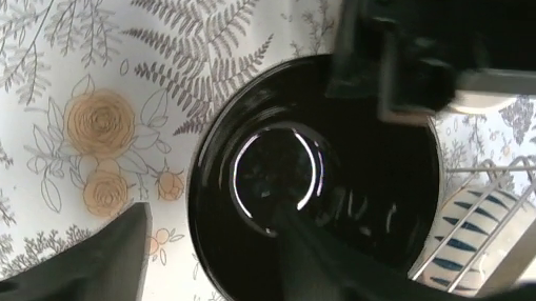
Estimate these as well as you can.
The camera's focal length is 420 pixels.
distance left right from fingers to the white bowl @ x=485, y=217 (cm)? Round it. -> It's 20 cm to the right.
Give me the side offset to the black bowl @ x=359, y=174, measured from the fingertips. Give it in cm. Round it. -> 7 cm to the right, approximately.
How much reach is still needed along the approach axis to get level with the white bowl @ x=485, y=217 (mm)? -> 81 mm forward.
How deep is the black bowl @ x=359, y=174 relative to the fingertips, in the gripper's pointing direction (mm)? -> 44 mm forward.
